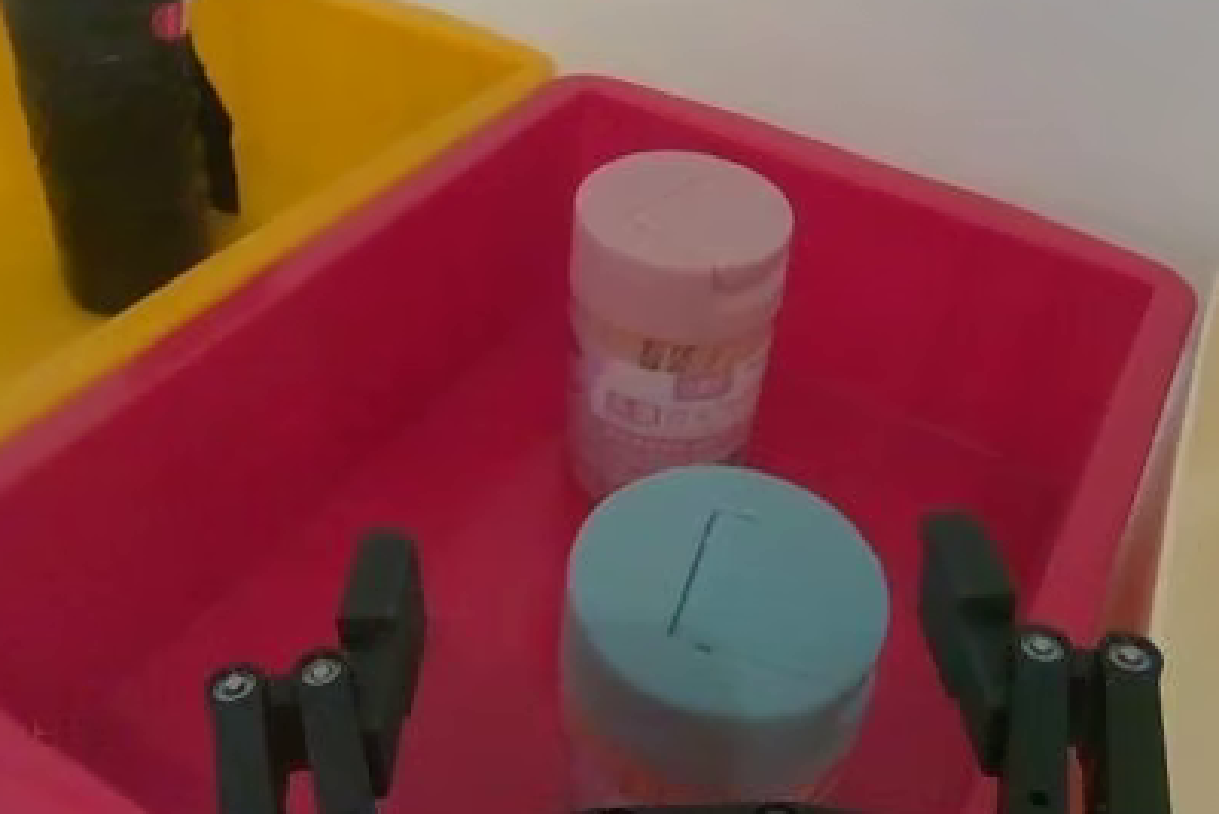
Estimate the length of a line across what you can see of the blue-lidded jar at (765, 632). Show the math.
True span ≈ 4.7 cm
Opposite edges: (565, 632), (885, 632)
Apparent span = 885 - 565 = 320 px
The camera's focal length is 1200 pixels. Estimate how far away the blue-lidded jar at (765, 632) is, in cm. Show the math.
Distance = focal length · true span / apparent span = 1200 · 4.7 / 320 = 17.6 cm
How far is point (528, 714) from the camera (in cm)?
25.6
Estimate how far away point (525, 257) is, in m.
0.343
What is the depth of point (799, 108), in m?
0.429
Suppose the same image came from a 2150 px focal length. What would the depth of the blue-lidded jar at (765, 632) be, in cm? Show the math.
Distance = focal length · true span / apparent span = 2150 · 4.7 / 320 = 31.6 cm
